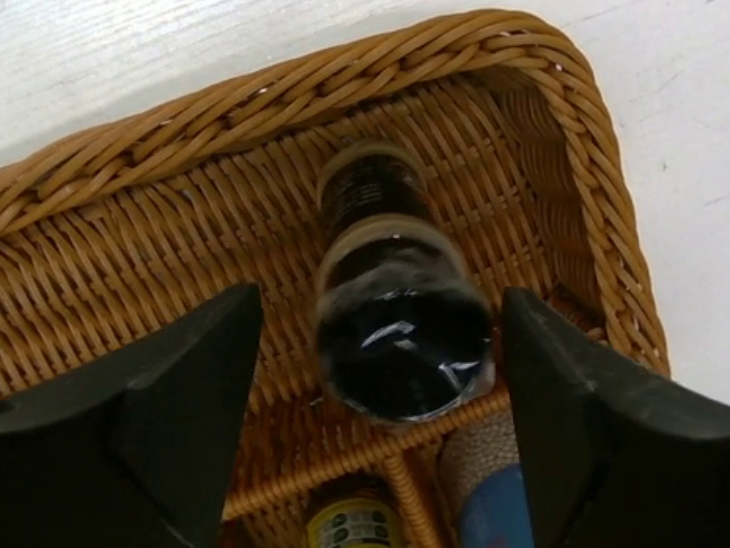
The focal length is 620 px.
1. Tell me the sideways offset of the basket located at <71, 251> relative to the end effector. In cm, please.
11.7 cm left
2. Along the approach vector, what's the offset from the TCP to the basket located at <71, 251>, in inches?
approx. 2.2 in
